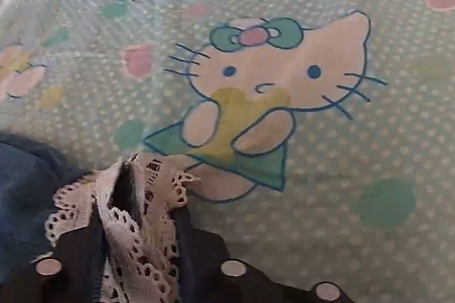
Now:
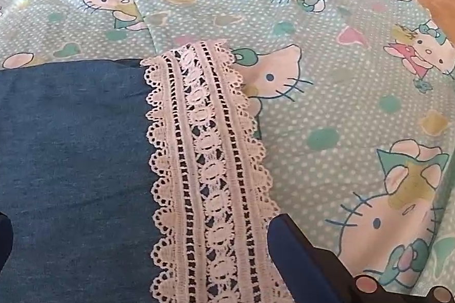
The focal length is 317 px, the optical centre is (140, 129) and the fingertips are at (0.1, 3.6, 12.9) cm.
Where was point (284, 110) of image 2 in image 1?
[331, 134]
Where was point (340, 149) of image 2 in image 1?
[414, 227]
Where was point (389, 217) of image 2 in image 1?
out of view
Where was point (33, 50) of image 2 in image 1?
[24, 40]
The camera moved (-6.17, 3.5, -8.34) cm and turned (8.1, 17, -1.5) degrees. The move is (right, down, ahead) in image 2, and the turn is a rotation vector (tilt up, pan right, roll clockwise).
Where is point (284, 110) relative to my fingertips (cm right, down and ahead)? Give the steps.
Same point in image 1: (331, 134)
Lens distortion: significant, but it mostly cancels in the depth
Without the rotation = (331, 134) rotated by (-8.1, -17, 1.5) degrees = (220, 180)
Parallax in y = 180 - 110 = 70 px
Pixels from centre = 180 - 129 = 51 px
Depth = (focal length * move down - pixels from centre * move ahead) / parallax = (317 * 3.5 - 51 * (-8.34)) / 70 = (1109.5 - (-425.34)) / 70 = 1534.84 / 70 = 21.9 cm
Right of the camera: about 10.8 cm
Down from the camera: about -1.4 cm
From the fingertips = (right, down, depth) - fingertips = (10.8, -1.4, 21.9) - (0.1, 3.6, 12.9) = (10.7, -5.0, 9.0) cm
Between the fingers? no
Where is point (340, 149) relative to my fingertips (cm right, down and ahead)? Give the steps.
Same point in image 1: (414, 227)
Lens distortion: too large to triangulate
Depth by eye: about 17.9 cm
Right of the camera: about 13.3 cm
Down from the camera: about 1.4 cm
From the fingertips = (right, down, depth) - fingertips = (13.3, 1.4, 17.9) - (0.1, 3.6, 12.9) = (13.2, -2.2, 5.0) cm
Between the fingers? no
